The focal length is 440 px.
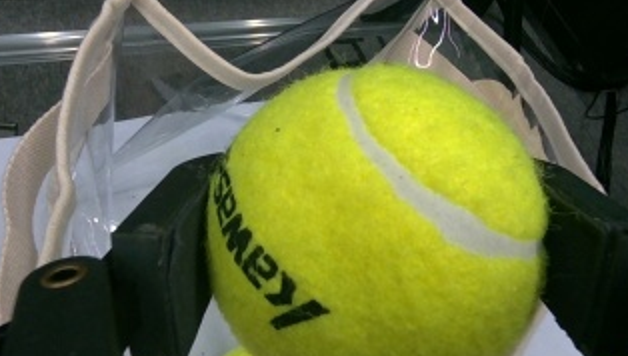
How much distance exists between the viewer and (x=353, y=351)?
6.7cm

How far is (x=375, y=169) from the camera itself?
0.065 meters

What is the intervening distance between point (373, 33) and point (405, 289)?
138.5cm

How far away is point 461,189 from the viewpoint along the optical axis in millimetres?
64

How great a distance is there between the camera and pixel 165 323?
7.1 centimetres

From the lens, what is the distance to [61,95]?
112.1 centimetres

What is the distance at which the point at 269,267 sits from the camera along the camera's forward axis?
0.228 ft

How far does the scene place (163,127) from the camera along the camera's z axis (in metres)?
0.259

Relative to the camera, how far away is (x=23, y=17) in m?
1.157

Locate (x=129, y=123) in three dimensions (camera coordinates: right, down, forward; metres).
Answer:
(-0.153, -0.046, 0.363)

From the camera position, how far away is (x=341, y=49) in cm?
137.2

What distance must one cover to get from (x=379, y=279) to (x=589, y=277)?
0.121 ft

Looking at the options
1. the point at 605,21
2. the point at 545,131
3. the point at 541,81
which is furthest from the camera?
the point at 541,81

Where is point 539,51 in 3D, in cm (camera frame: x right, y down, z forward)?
(78.0, -44.0, 145.4)

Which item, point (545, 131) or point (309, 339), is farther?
point (545, 131)

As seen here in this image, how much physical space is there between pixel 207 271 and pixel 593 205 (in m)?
0.071

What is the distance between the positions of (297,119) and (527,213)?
0.133 ft

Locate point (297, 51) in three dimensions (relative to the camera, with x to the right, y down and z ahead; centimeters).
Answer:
(-0.8, -6.3, 21.4)

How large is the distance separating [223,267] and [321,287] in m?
0.020

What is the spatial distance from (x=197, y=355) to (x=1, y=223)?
16.6 cm

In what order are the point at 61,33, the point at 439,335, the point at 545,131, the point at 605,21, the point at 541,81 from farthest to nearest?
the point at 541,81 → the point at 605,21 → the point at 61,33 → the point at 545,131 → the point at 439,335

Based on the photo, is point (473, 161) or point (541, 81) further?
point (541, 81)
